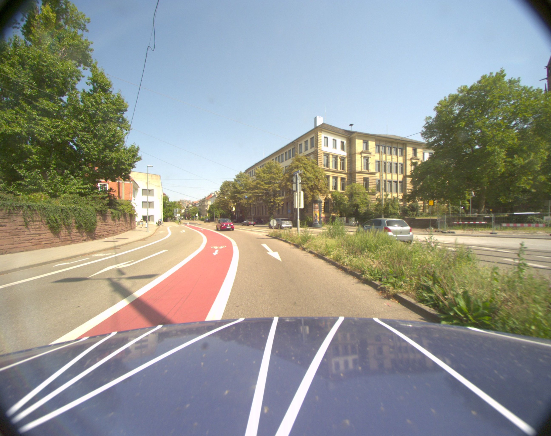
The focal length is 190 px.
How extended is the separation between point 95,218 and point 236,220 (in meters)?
51.3

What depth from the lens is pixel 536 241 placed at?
1371cm

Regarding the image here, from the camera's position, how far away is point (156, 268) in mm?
7041

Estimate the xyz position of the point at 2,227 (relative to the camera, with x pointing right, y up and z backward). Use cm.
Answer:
(-1252, -32, -885)

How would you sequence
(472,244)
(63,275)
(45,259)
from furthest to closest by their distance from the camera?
(472,244) > (45,259) > (63,275)

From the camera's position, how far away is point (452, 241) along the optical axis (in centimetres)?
1372

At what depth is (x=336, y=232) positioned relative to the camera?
32.8 ft

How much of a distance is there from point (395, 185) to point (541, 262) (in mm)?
43851

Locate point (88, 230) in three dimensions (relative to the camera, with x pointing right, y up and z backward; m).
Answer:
(-13.32, -0.73, -13.74)

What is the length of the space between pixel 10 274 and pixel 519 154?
41.8 metres

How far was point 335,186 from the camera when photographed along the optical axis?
138 ft

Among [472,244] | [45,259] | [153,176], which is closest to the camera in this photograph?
[45,259]

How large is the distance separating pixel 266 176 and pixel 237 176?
58.8 feet

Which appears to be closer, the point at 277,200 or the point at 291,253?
the point at 291,253

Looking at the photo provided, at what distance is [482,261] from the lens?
7.30m

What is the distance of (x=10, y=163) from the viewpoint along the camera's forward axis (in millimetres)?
15234

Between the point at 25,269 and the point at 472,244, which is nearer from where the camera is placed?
the point at 25,269

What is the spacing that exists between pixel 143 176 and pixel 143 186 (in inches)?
103

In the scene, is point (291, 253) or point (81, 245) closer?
point (291, 253)

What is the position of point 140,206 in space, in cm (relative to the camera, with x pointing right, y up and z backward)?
(-3576, 364, -5098)

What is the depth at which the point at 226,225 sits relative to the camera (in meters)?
24.6

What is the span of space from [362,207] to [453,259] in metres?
30.5

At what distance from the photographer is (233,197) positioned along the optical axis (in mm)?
57190
